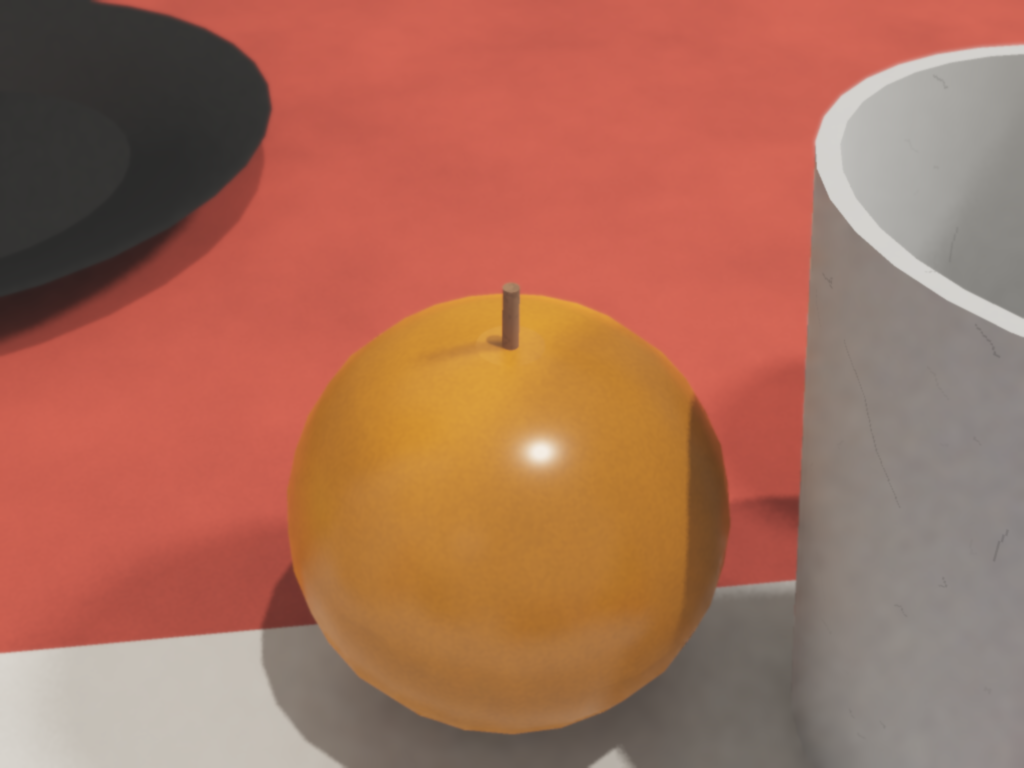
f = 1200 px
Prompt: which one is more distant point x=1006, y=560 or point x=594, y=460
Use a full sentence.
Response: When point x=1006, y=560 and point x=594, y=460 are compared by camera distance, the farther is point x=594, y=460.

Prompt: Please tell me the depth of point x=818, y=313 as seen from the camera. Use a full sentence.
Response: The picture puts point x=818, y=313 at a depth of 15.0 centimetres.

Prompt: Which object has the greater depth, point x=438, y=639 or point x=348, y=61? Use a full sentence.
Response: For point x=438, y=639 versus point x=348, y=61, the deeper object is point x=348, y=61.

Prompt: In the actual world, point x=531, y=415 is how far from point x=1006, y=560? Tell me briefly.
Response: Straight-line distance, point x=531, y=415 to point x=1006, y=560: 6.4 centimetres.

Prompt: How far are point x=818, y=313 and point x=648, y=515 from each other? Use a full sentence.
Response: The Euclidean distance from point x=818, y=313 to point x=648, y=515 measures 3.7 centimetres.

